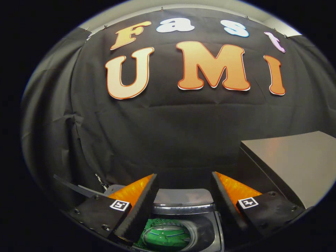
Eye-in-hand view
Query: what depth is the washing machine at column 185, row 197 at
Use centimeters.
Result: 28.6 cm
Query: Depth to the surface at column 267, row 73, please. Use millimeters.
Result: 388 mm
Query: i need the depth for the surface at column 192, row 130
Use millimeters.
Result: 541 mm
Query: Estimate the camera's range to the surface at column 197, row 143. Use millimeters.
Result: 551 mm
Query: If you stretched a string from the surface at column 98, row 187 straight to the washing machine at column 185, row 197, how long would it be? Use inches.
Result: 33.1 in
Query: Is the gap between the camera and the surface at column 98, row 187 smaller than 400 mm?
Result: no
